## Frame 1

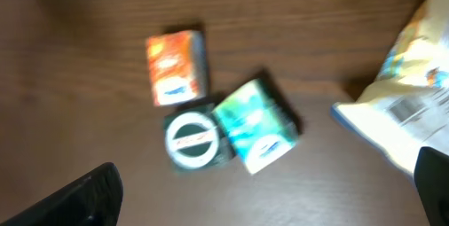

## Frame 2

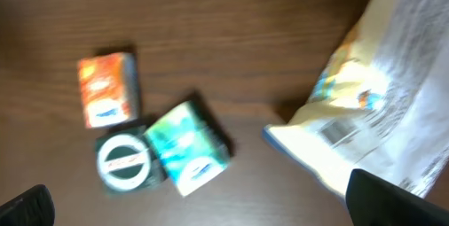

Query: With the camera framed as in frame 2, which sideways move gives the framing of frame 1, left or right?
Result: Left.
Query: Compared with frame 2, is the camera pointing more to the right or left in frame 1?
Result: Left.
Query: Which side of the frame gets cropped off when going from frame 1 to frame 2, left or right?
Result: Left.
